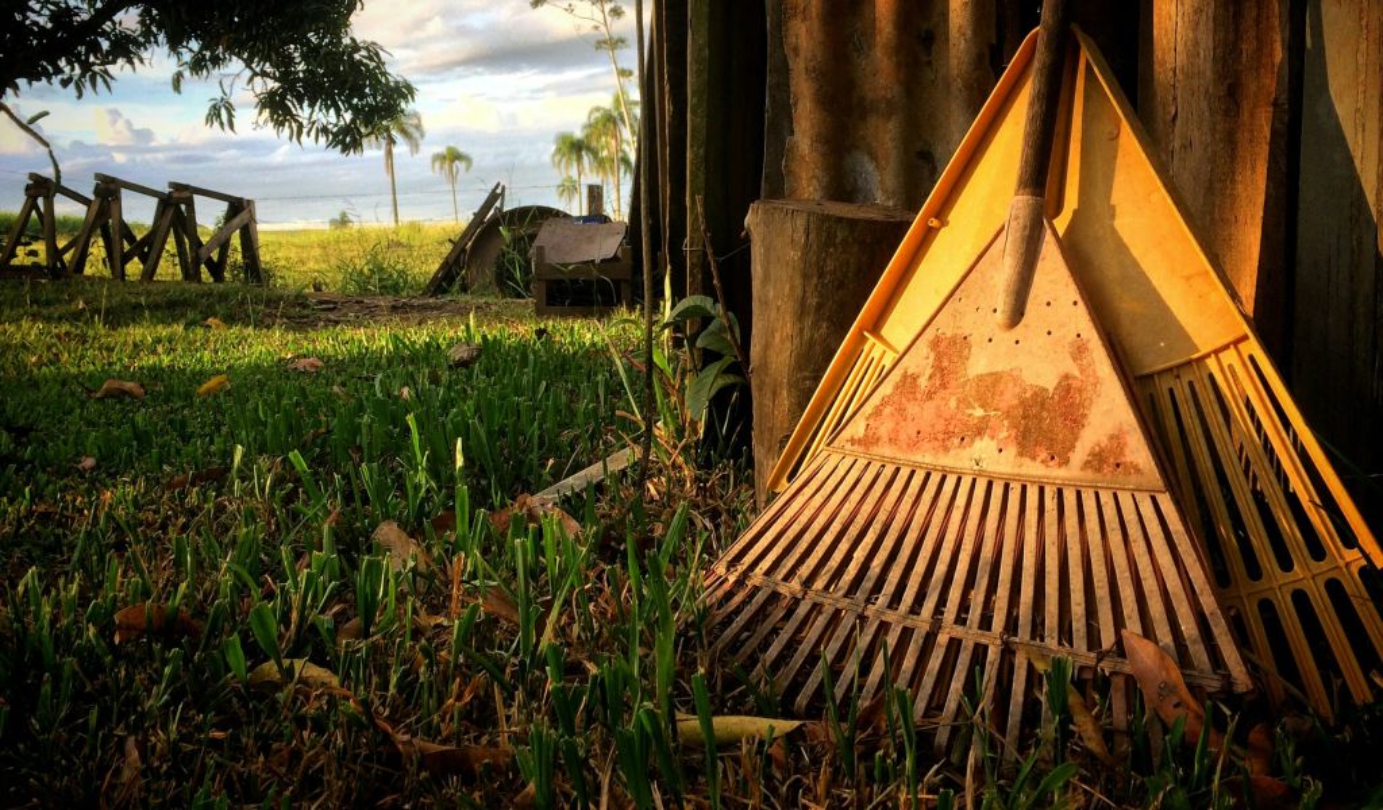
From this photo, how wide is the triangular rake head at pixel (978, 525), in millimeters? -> Probably around 427 mm.
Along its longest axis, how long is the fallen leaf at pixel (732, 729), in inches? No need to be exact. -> It's about 4 in long.
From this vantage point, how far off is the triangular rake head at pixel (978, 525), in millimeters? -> The triangular rake head at pixel (978, 525) sits about 1172 mm away.
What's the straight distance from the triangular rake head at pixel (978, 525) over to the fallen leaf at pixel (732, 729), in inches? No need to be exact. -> I get 12 in.
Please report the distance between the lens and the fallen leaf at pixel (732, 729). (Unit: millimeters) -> 1034 mm or so.
